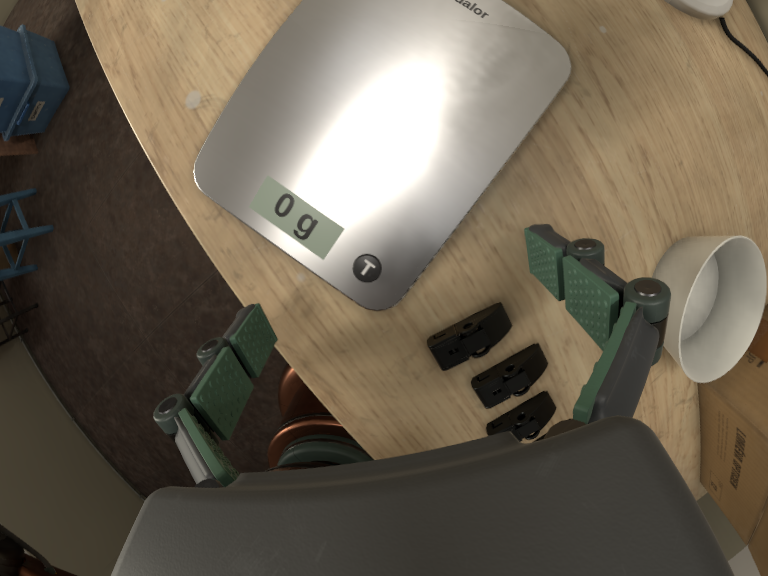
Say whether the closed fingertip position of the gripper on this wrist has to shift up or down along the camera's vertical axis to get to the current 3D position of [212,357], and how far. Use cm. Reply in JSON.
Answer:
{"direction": "down", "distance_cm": 3.0}

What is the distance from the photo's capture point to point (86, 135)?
1.043 meters

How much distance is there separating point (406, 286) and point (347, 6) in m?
0.185

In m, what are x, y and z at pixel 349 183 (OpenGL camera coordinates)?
(-0.020, 0.062, -0.198)

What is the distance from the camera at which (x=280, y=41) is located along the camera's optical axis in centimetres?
17.4

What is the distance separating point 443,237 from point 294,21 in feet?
0.559

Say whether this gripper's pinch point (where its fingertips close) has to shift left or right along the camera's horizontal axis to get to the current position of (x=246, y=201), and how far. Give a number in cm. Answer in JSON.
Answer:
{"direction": "left", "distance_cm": 9.2}

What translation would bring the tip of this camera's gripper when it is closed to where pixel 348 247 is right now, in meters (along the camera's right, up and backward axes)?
(-0.026, 0.024, -0.039)

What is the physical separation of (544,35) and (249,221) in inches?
8.90

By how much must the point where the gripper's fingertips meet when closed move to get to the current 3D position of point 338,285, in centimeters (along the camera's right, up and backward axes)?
(-3.3, 0.1, -4.6)

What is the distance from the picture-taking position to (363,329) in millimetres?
244

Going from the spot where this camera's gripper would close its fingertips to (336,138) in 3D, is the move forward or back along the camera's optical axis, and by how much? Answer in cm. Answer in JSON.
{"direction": "forward", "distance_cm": 2.1}

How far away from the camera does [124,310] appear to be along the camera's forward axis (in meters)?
1.264

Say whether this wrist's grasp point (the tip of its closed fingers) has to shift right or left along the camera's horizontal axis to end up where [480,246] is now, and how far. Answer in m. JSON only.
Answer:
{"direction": "right", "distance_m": 0.059}

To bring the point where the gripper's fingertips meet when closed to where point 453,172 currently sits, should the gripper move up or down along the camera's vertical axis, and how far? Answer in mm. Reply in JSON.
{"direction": "up", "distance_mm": 67}

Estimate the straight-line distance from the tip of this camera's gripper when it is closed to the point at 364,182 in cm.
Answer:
6.9

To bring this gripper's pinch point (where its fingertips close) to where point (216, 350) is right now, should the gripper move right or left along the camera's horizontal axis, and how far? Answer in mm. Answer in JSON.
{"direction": "left", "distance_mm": 77}

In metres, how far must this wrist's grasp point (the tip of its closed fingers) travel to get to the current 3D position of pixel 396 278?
0.043

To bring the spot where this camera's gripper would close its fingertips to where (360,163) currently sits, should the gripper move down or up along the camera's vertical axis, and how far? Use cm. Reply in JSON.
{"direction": "up", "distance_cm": 7.3}

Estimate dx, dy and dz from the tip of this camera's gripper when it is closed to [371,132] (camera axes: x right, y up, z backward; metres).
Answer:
(-0.012, 0.091, -0.019)
